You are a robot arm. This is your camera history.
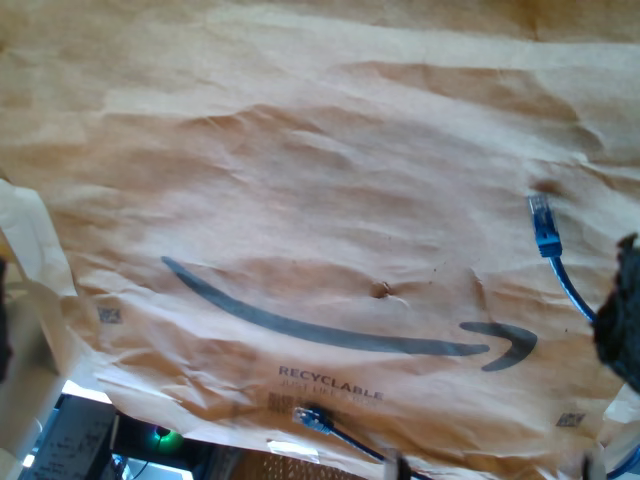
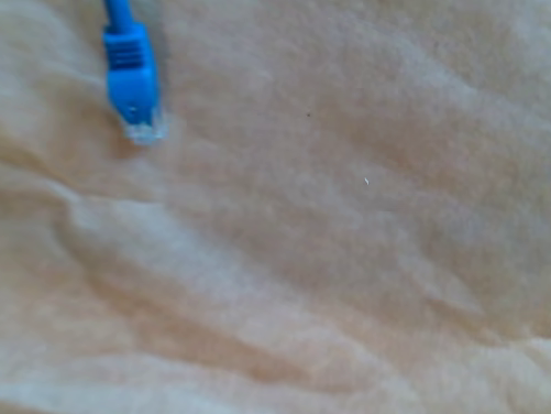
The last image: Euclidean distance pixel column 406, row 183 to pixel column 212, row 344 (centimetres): 9.1
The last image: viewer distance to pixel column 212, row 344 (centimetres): 24.7
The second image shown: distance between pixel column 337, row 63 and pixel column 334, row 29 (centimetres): 1.1
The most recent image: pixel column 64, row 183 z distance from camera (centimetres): 22.4
